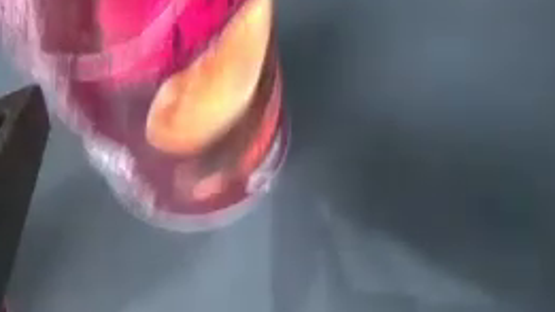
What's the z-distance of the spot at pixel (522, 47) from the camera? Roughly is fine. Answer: 25 centimeters
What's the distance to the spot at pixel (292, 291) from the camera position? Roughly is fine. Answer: 22 centimeters
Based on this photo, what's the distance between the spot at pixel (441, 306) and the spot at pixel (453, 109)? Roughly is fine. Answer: 7 centimeters
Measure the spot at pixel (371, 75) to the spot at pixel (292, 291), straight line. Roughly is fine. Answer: 8 centimeters
